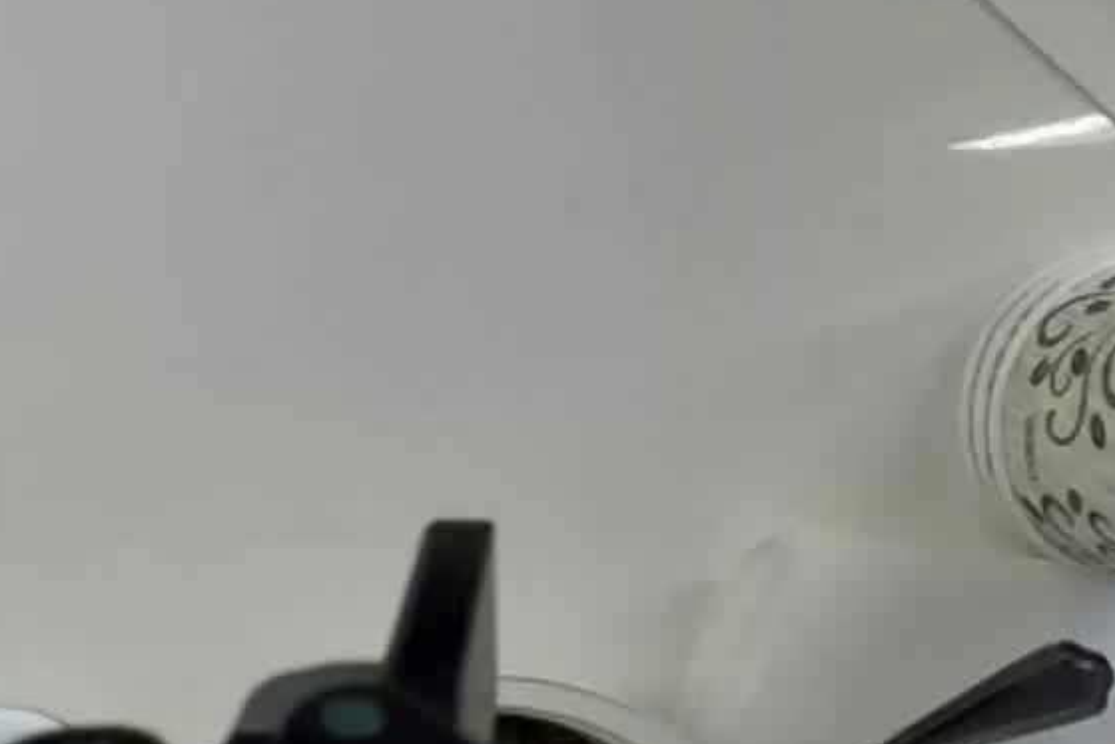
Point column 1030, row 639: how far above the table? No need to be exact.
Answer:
2 cm.
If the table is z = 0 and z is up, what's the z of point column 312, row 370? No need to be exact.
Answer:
0 cm.
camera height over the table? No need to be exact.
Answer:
37 cm.
